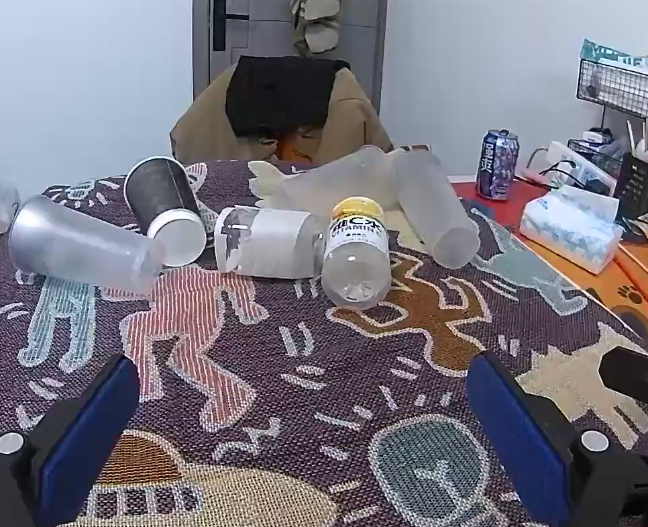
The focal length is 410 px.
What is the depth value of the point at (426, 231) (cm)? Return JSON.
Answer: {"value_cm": 46}
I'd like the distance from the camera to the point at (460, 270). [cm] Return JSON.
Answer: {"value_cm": 45}
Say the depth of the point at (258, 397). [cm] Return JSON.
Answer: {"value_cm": 28}
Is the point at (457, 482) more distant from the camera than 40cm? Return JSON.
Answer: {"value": false}
